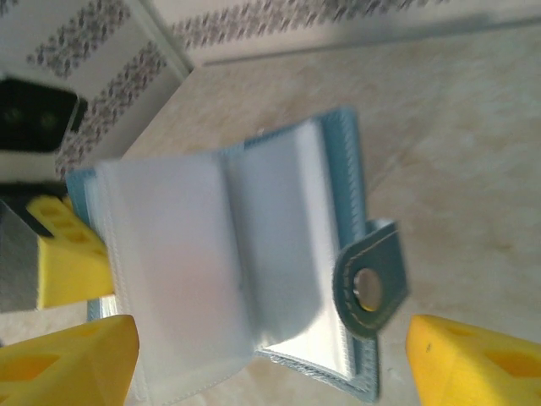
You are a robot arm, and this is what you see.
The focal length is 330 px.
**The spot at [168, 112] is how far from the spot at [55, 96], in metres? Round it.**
I get 0.63 metres.

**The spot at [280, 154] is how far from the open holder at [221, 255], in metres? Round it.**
I get 0.06 metres.

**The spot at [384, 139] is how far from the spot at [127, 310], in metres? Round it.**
I get 0.39 metres.

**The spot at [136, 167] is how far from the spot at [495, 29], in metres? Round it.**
I get 0.55 metres.

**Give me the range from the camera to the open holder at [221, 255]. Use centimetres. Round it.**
That's 16 centimetres.

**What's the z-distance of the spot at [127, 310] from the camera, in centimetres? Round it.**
The depth is 14 centimetres.

